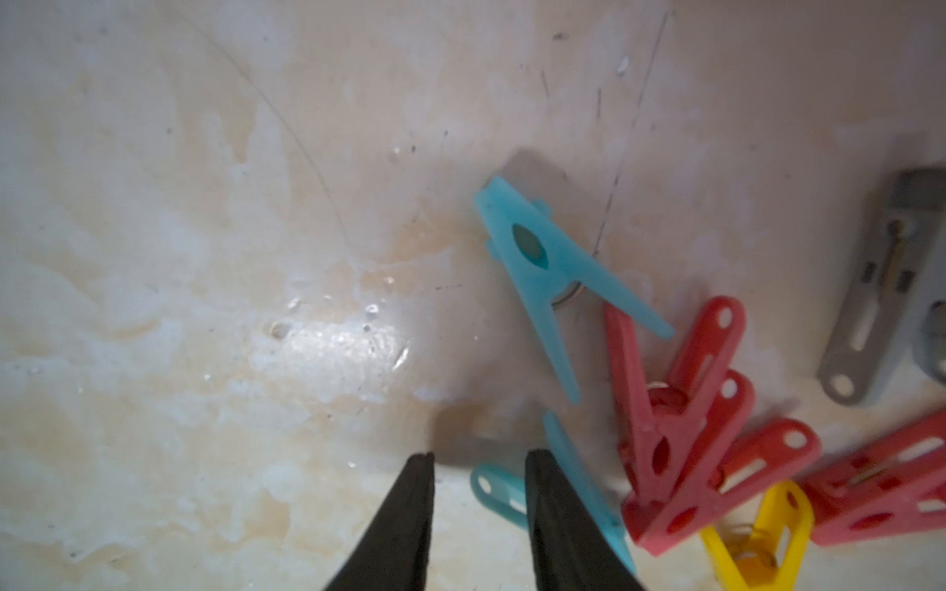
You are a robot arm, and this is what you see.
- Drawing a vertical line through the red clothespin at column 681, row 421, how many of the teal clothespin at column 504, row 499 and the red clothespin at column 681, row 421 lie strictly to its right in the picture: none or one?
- none
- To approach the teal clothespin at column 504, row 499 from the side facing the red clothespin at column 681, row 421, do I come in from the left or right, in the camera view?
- right
